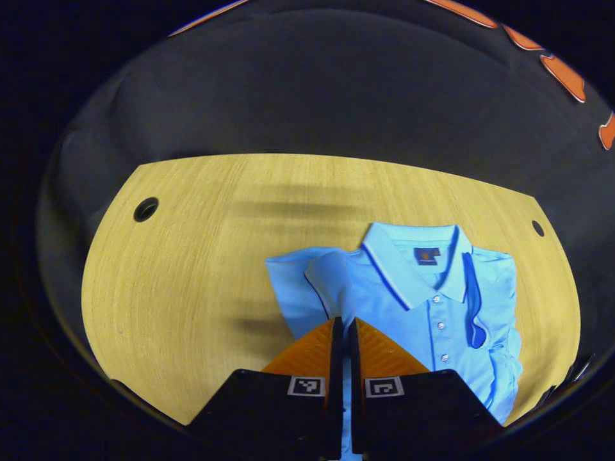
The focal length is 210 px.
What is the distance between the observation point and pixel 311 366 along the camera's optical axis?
0.258 ft

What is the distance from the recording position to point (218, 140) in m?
0.307

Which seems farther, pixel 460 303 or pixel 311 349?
pixel 460 303

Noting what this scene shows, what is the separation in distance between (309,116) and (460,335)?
1.274 feet

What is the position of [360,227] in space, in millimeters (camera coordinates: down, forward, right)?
(-4, 258, 69)

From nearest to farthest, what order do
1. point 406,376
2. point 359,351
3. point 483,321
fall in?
point 406,376, point 359,351, point 483,321

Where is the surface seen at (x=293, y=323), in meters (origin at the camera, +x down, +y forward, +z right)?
(0.103, 0.183, -0.017)

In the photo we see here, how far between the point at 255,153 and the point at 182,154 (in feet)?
0.538

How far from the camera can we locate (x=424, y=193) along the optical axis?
29.7 centimetres

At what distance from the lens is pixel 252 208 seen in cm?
27.6

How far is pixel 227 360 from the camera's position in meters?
0.159

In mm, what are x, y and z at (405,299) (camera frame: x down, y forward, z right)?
(87, 193, 104)

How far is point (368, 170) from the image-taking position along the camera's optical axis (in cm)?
32.4

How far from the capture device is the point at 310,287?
201 millimetres

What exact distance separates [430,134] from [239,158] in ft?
1.094

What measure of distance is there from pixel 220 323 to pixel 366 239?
201 mm

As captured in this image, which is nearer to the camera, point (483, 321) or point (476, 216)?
point (483, 321)

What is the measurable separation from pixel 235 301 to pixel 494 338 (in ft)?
1.049

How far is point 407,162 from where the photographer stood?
0.327 meters

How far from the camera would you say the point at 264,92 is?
0.218m

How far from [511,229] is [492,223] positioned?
0.064m

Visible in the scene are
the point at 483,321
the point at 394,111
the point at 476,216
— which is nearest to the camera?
the point at 483,321
